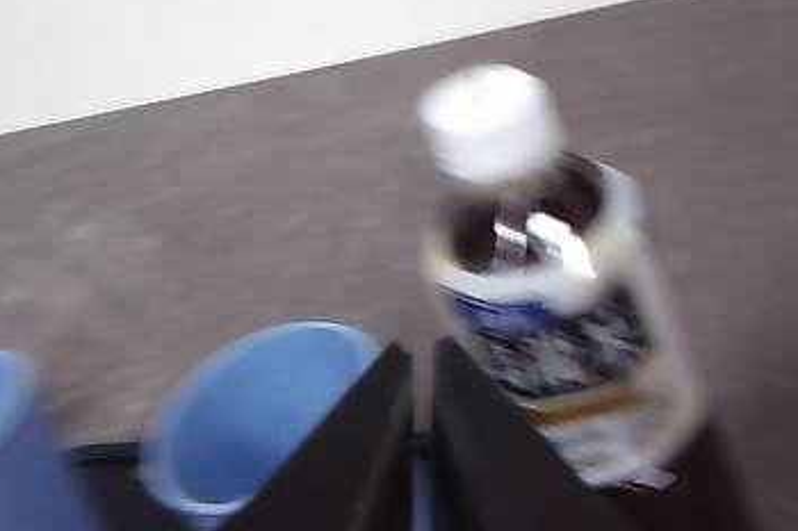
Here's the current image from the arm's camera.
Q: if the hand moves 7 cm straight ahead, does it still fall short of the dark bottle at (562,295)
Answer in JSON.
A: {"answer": true}
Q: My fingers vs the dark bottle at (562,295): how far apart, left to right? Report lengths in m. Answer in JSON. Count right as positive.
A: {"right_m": 0.034}
